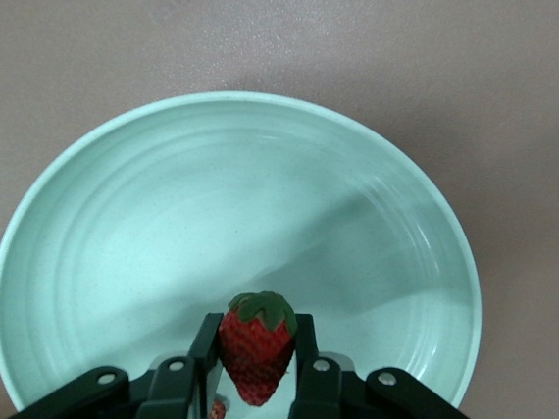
How wide does the strawberry at (x=257, y=328) measure in inches? A rough figure will do.
approximately 1 in

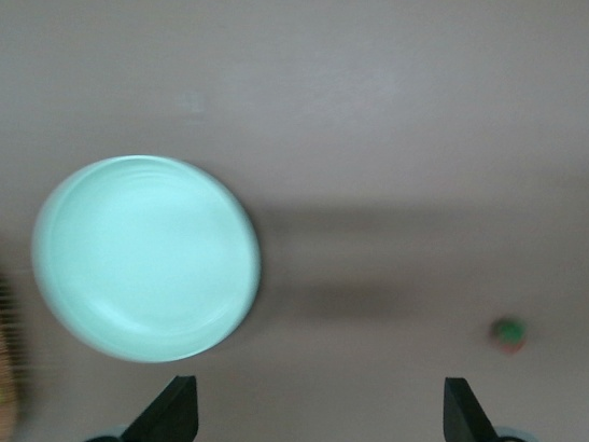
How wide does the pale mint-green plate at (x=146, y=258) measure in inches? A rough figure will do.
approximately 9 in

